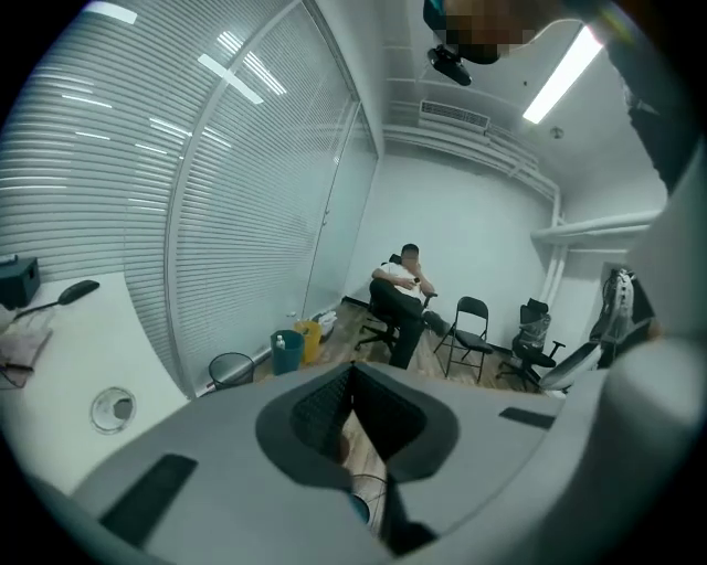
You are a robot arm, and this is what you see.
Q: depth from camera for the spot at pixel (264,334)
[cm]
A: 102.8
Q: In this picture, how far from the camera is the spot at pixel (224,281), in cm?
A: 64.8
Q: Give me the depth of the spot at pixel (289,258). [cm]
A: 107.7
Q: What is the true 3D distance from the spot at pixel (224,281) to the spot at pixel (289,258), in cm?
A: 48.3
